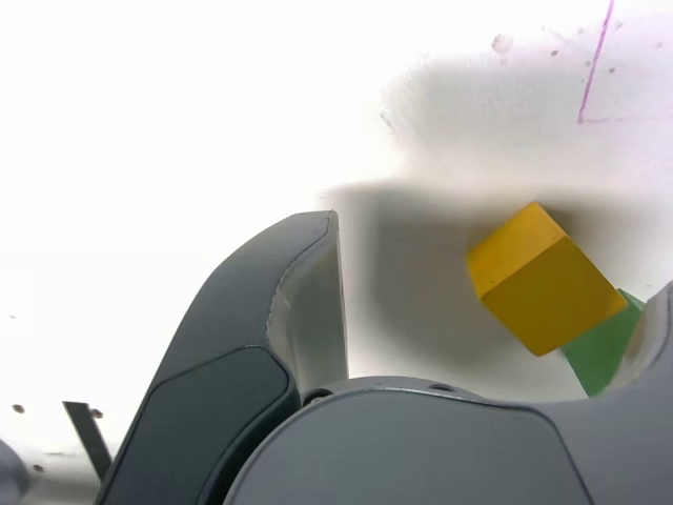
(1) With the camera turning leftward, would whatever is at the centre of the current view leave the shot earlier or later than the green cube seen at x=600, y=352?
Solution: later
(2) Which border of the frame, right or left, lies nearest the green cube seen at x=600, y=352?
Solution: right
